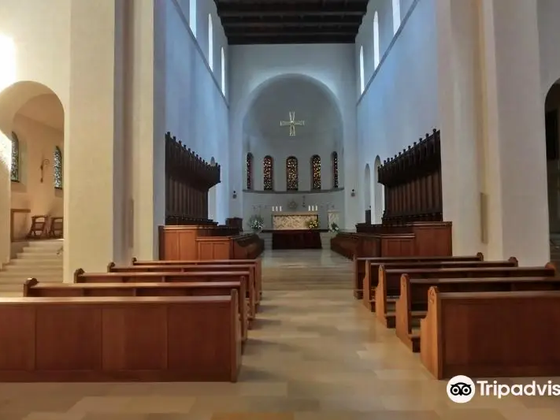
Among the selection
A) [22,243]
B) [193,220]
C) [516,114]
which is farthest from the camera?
[193,220]

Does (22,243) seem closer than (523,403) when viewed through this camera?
No

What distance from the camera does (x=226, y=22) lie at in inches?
871

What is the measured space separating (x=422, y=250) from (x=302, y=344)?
508 cm

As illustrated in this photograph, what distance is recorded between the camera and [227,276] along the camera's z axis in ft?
20.2

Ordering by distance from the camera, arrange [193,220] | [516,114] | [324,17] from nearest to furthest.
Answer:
1. [516,114]
2. [193,220]
3. [324,17]

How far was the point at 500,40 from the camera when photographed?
8.27m

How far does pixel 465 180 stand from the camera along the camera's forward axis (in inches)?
358

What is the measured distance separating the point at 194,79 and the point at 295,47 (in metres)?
10.1

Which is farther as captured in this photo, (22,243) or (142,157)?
(22,243)

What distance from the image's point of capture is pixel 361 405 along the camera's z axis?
3475 mm

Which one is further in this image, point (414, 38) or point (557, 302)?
point (414, 38)

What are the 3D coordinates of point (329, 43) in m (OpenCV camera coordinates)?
(2.60, -8.70, 24.56)

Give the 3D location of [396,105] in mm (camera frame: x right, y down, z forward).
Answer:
(4071, -3657, 16330)

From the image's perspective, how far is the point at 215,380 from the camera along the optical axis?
4.01 meters

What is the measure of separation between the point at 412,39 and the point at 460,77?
5.61 metres

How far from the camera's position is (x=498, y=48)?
8262mm

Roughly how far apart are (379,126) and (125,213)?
12934 millimetres

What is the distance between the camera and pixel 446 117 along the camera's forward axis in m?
9.72

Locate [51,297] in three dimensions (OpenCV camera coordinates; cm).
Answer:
(-219, 84, 455)

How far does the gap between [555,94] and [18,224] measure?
49.5ft

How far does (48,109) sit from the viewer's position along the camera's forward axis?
1399cm

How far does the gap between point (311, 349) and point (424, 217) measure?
8556 mm
